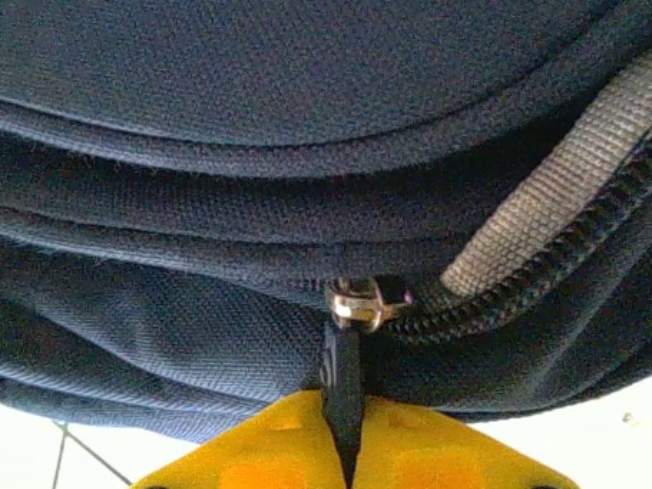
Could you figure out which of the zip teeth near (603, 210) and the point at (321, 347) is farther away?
The point at (321, 347) is the farther one.
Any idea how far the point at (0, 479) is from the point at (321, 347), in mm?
The distance is about 269 mm.
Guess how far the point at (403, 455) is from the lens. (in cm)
Depth: 7.2 cm.
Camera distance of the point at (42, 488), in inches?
Around 10.5 in.
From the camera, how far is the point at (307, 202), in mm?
Estimated at 76 mm.
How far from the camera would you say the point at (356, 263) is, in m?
Close to 0.076 m.
